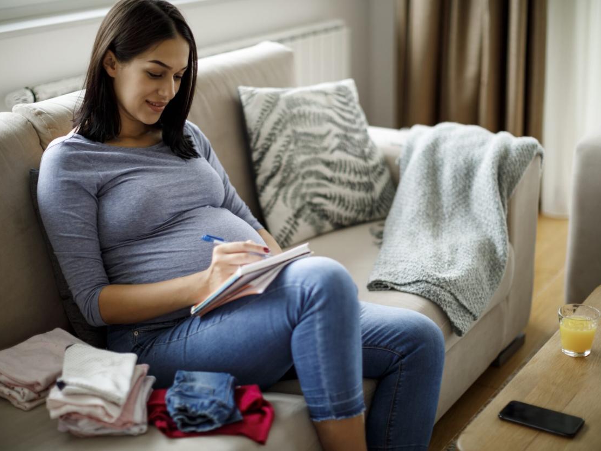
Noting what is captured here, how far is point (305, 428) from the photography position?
50.4 inches

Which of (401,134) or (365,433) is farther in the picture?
(401,134)

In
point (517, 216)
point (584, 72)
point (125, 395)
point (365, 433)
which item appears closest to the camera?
point (125, 395)

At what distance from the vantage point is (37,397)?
4.22ft

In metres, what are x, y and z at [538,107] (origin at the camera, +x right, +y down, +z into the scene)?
(0.97, -0.48, 2.95)

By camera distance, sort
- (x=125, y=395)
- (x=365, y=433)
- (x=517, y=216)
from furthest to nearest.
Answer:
(x=517, y=216)
(x=365, y=433)
(x=125, y=395)

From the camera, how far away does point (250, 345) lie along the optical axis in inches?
51.0

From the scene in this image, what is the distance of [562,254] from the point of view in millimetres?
2789

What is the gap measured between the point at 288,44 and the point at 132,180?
1507mm

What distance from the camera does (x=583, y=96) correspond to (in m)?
2.97

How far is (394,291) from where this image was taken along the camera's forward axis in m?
1.73

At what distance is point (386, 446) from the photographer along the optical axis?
4.70ft

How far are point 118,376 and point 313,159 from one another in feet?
3.43

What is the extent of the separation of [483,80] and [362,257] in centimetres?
136

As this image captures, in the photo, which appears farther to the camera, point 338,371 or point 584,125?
point 584,125

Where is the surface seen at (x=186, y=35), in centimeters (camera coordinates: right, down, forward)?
(-24, -39, 150)

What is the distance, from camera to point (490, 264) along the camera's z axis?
6.13 feet

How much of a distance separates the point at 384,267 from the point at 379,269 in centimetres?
2

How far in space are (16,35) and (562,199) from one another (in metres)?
2.28

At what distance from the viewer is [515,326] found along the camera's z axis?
2132 mm

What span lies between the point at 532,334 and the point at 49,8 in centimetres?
177

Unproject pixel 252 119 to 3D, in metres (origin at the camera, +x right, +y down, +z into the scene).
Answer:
(-0.13, -0.29, 1.99)

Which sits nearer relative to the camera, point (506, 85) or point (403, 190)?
point (403, 190)
